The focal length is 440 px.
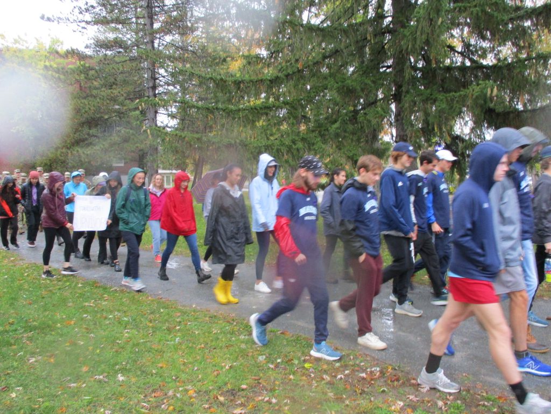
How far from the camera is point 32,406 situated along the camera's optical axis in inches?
137

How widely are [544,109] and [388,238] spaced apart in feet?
19.1

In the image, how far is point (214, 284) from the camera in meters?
7.48

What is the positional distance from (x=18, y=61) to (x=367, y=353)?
43.2 metres

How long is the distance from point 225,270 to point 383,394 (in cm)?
304

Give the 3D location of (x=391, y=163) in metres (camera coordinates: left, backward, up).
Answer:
(-1.39, -5.29, 0.53)

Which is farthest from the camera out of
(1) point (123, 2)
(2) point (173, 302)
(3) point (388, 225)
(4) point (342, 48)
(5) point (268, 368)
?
(1) point (123, 2)

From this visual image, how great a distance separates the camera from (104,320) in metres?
5.51

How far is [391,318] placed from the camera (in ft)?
18.1

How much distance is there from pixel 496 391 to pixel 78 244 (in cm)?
1096

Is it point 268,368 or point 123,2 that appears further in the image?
point 123,2

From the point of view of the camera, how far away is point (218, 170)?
848 centimetres

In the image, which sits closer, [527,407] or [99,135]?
[527,407]

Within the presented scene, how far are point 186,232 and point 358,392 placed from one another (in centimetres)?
450

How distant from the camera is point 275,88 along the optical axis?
32.8 feet

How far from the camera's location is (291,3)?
9727mm

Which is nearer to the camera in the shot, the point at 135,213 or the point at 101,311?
the point at 101,311

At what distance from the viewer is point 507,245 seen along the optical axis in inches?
148

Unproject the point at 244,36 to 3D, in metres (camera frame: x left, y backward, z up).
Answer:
(0.72, -10.29, 3.97)

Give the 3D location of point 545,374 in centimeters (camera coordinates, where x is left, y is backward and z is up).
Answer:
(-237, -388, -147)

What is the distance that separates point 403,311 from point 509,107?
565cm

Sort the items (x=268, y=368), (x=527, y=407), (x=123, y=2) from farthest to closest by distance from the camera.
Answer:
(x=123, y=2), (x=268, y=368), (x=527, y=407)

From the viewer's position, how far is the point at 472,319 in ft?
17.7
